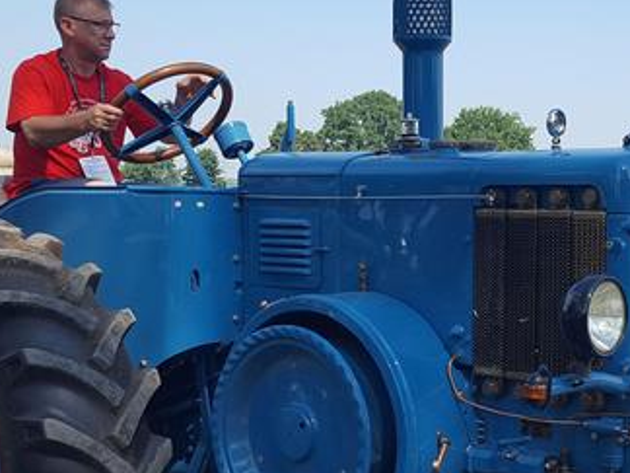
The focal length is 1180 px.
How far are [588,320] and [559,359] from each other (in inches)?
16.3

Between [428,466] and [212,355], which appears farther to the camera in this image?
[212,355]

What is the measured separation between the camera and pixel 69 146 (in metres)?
4.71

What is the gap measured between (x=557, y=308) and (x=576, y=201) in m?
0.31

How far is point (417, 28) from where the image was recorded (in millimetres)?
4218

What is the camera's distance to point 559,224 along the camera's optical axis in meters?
3.33

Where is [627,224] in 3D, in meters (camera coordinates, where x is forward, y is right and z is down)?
(3.26, 0.88, -0.03)

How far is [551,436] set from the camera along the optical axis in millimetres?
3364

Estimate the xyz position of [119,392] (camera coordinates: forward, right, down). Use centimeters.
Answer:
(344, -56, 45)

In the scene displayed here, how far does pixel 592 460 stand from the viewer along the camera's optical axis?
129 inches

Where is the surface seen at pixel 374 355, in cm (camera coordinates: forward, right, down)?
(347, 18, 35)

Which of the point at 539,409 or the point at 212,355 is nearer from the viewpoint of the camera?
the point at 539,409

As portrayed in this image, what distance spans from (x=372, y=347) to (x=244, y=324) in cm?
84

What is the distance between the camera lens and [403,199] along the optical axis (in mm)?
3770

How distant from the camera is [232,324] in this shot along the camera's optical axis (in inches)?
167

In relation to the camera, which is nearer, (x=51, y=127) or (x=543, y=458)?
(x=543, y=458)

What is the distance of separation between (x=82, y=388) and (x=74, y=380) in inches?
1.2

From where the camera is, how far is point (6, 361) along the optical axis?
3.42 metres

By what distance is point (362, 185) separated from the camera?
389 centimetres

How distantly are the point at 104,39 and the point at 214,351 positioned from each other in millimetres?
1373

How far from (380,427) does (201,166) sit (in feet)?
4.56
